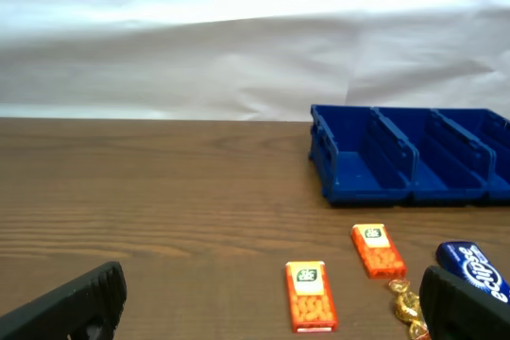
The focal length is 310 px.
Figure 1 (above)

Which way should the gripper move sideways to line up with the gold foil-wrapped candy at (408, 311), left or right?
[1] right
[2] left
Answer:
1
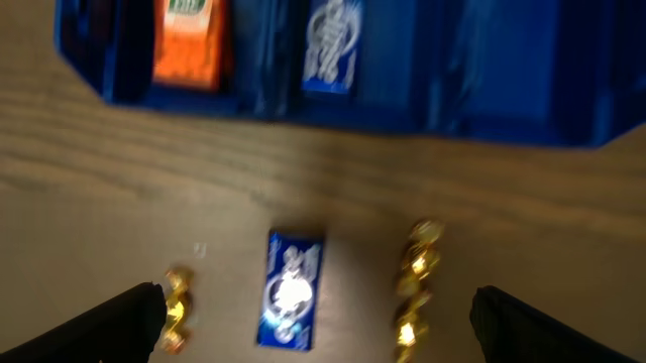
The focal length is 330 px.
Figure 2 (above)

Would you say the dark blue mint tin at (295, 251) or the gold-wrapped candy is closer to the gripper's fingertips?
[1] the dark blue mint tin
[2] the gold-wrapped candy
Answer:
1
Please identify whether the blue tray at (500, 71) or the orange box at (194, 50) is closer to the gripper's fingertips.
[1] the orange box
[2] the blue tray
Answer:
1
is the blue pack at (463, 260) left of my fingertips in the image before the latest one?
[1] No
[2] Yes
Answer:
1
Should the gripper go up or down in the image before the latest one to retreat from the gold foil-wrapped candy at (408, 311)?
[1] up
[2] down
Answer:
1
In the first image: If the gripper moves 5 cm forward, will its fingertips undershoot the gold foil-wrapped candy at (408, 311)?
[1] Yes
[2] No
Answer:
1
